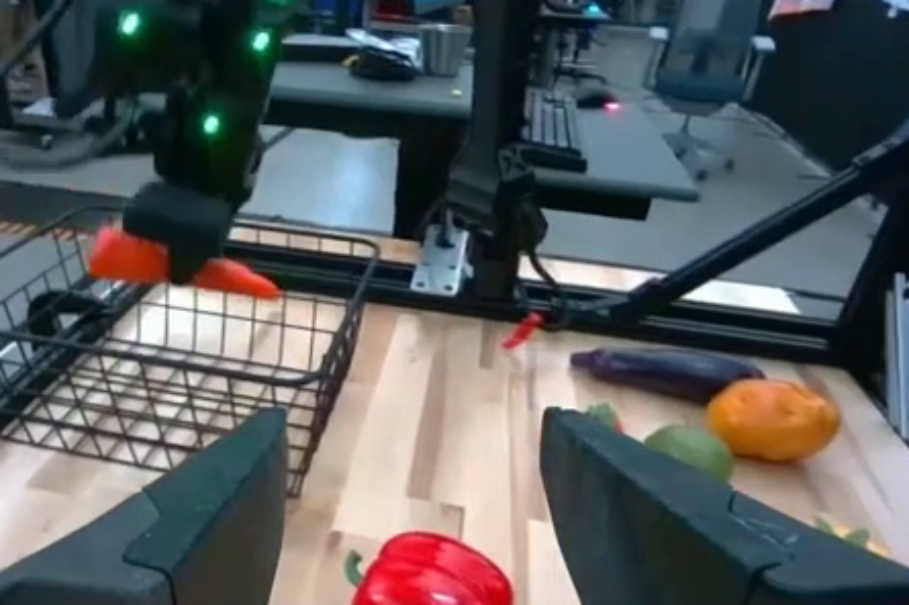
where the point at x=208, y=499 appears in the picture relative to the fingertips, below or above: Below.
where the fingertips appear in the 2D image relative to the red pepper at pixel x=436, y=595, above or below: Above.
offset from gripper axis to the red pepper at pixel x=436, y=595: 1 in right, 7 in down.
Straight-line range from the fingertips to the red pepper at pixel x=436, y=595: 10 in.
